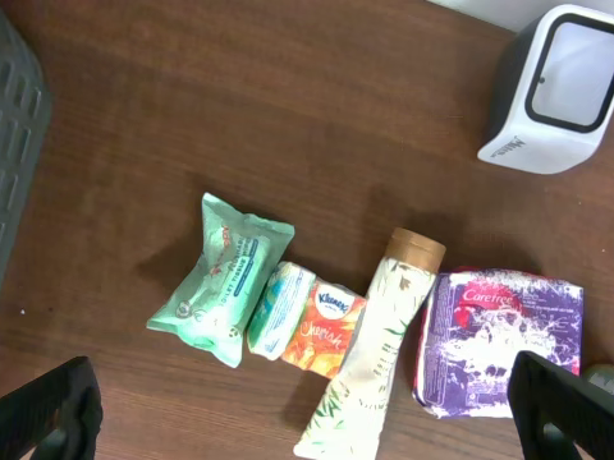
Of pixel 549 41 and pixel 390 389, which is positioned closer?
pixel 549 41

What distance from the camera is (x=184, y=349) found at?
359 millimetres

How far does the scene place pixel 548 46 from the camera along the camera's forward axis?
0.334 meters

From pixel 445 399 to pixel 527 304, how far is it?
103 millimetres

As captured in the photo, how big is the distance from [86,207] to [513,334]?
371 mm

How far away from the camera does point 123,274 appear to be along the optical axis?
35.6 centimetres

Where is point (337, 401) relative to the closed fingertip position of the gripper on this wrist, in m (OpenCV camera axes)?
(0.026, 0.109, 0.249)

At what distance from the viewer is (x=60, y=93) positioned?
0.358m

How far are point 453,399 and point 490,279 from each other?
10.2cm

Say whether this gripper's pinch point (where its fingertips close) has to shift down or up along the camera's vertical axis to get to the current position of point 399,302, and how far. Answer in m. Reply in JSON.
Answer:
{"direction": "down", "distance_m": 0.025}

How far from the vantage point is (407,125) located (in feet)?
1.313

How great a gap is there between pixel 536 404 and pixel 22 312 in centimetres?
38.5

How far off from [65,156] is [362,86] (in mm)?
274

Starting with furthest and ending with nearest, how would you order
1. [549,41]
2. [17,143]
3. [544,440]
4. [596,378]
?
[596,378]
[549,41]
[17,143]
[544,440]

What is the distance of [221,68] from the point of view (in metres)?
0.380

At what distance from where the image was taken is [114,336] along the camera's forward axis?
352mm

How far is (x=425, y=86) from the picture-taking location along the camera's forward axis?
406mm

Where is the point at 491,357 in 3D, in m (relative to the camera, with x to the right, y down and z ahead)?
(0.148, 0.102, 0.332)

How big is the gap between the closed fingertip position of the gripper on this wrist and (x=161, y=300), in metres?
0.293

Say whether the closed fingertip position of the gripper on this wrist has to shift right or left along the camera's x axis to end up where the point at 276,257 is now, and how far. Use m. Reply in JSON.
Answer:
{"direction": "left", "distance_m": 0.025}

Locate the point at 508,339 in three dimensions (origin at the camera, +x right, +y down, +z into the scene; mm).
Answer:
(162, 88, 332)

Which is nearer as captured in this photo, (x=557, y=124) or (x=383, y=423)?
(x=557, y=124)

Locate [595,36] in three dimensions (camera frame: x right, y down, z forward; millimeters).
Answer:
(235, -158, 334)

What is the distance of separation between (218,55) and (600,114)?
1.110ft

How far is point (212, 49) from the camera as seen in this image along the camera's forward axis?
380 mm

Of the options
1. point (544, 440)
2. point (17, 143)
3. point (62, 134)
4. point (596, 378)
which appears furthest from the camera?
point (596, 378)

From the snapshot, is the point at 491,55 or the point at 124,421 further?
the point at 491,55
